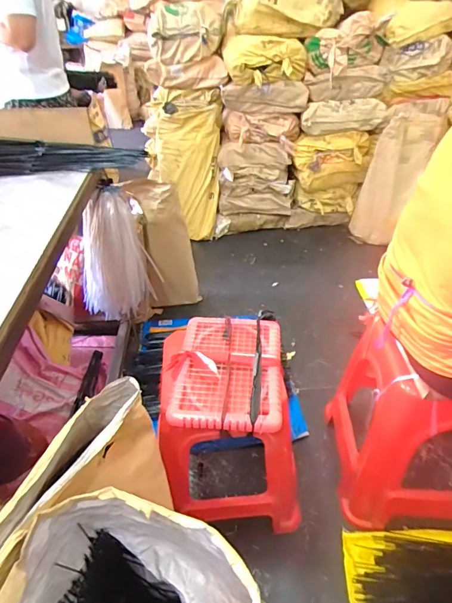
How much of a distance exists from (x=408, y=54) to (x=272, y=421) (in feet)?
6.202

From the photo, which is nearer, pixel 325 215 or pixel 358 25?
pixel 358 25

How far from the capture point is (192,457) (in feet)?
4.031

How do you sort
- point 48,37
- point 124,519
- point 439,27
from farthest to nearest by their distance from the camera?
1. point 439,27
2. point 48,37
3. point 124,519

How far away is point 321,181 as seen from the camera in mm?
2125

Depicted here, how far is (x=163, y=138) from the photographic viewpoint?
1924 mm

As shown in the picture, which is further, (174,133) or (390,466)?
(174,133)

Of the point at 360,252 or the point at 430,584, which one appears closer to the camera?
the point at 430,584

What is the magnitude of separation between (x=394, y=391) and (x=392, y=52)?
1682mm

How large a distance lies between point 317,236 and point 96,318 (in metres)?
1.380

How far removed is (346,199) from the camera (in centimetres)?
221.1

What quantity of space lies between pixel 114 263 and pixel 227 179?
0.999 meters

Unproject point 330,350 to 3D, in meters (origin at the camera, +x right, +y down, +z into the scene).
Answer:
(0.426, 0.200, 1.605)

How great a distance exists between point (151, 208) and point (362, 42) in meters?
1.273

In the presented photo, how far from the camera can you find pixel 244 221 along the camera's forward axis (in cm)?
224.2

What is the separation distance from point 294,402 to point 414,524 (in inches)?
19.15

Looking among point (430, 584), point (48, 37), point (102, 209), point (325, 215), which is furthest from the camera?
point (325, 215)

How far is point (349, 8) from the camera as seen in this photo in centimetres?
182.8

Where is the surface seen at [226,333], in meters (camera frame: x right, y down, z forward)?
(0.002, 0.081, 1.004)

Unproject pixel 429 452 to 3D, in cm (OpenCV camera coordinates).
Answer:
(66.1, 49.2, 128.2)

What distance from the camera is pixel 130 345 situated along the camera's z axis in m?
1.617

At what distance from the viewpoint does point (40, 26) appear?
132.1 centimetres

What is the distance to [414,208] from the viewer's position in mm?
727
